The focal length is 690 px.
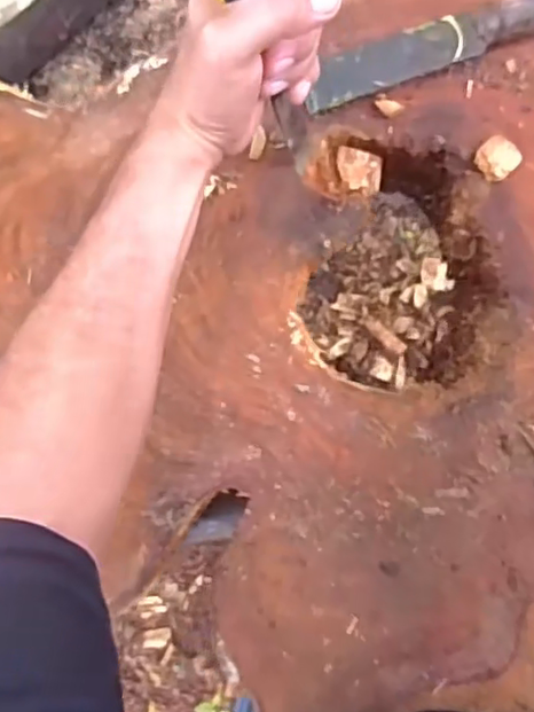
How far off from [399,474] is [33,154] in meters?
0.38

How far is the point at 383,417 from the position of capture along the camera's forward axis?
0.51 m

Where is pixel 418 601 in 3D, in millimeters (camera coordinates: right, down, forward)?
(106, 170, 495)

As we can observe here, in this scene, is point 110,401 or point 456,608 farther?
point 456,608

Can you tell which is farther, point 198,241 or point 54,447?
point 198,241

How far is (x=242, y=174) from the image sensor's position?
20.87 inches

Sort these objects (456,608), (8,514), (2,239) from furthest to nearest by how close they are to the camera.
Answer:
(2,239) → (456,608) → (8,514)

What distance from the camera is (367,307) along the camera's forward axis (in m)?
1.41

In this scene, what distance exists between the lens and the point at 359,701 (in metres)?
0.49

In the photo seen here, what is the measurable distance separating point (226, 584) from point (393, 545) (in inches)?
4.94

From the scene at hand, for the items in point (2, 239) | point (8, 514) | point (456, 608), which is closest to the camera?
point (8, 514)

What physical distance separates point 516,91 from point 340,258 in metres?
0.92

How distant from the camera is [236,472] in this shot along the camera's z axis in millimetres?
515

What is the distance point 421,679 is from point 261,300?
0.29m

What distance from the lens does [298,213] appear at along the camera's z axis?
52.9 cm

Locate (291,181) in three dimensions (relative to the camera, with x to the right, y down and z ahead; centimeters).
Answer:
(1.9, -13.5, 52.9)

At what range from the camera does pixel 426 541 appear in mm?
497

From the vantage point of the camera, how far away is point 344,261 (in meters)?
1.44

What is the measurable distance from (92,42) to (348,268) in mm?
778

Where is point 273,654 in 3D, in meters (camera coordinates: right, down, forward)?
(0.004, 0.214, 0.509)

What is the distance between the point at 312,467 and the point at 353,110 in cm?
27.0

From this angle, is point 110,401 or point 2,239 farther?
point 2,239

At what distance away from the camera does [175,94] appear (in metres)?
0.37
